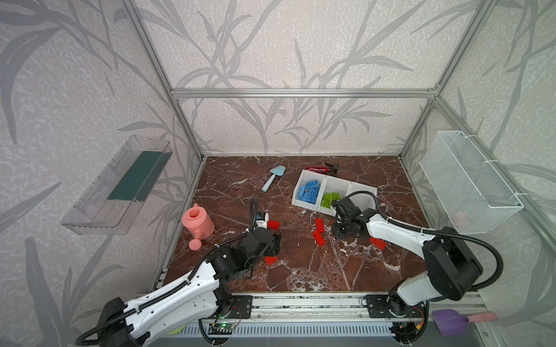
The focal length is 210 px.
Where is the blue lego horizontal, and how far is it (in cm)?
(315, 183), 104.4 cm
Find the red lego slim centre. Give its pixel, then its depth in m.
(318, 237), 0.894 m
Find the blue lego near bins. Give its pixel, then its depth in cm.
(311, 191), 101.6 cm
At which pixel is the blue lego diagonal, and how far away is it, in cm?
(302, 188), 104.5 cm
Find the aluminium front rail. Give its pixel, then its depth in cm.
(285, 307), 76.4 cm
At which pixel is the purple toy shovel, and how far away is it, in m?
(451, 323), 0.715 m
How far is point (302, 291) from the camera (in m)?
0.79
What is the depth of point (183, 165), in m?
1.11
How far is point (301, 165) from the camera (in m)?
1.19
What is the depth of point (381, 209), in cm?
100.8
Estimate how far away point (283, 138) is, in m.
1.18
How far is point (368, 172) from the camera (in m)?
1.16
